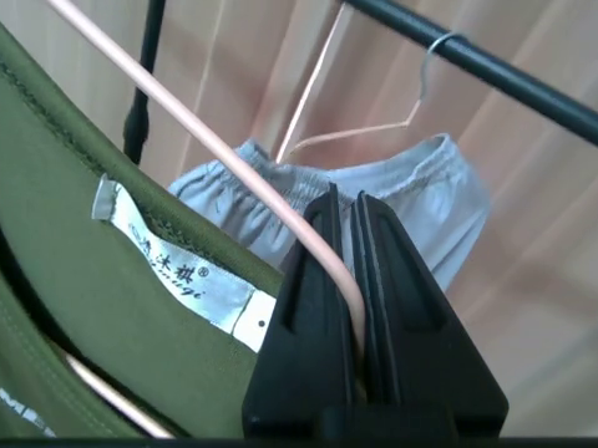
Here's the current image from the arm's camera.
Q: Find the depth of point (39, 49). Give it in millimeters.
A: Roughly 877mm.
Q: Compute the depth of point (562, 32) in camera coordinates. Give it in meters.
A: Roughly 0.44m.
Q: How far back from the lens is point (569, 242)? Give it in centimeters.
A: Roughly 54cm.
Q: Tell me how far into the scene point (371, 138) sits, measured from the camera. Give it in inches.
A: Roughly 25in.
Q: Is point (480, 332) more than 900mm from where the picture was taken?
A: No.
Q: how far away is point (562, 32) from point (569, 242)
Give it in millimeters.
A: Roughly 274mm.
